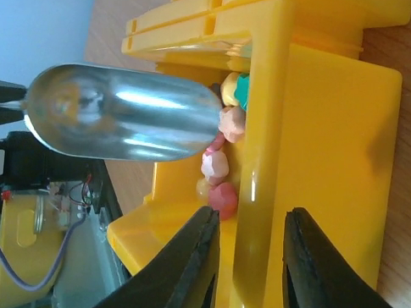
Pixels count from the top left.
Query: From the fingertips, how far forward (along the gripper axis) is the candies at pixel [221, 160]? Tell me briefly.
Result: 4.5 inches along the approach axis.
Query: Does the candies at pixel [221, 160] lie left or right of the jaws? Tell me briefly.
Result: Left, judging by the image.
